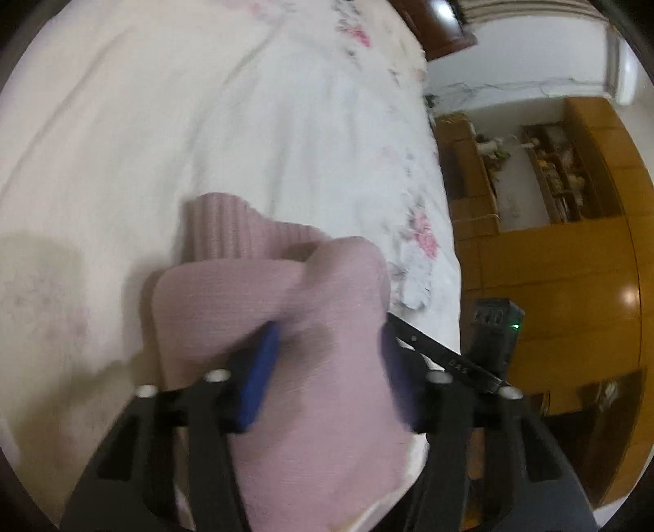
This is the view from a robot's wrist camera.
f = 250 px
[request] Camera-to-pixel (429, 82) range in cm?
[reply] 145.6 cm
[request] In terms of distance from the camera, does the pink knitted garment seen at (254, 286) exceed pixel (244, 385)? Answer yes or no.
[reply] yes
[request] How far is pixel (138, 211) from where the picture was taken in cm?
[reply] 10.0 cm
